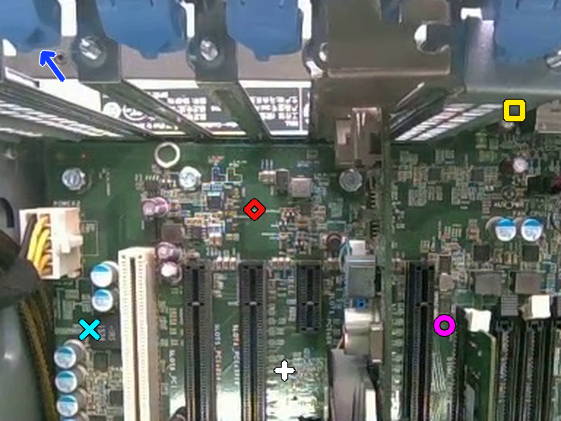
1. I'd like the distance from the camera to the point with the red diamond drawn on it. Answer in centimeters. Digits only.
21.4
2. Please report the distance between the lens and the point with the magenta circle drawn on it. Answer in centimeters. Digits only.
21.0
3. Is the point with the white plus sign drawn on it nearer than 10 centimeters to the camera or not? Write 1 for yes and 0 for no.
0
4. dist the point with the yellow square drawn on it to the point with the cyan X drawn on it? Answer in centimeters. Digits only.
16.5
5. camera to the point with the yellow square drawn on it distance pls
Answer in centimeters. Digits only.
12.7
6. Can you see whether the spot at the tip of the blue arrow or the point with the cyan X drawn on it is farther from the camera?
point with the cyan X drawn on it
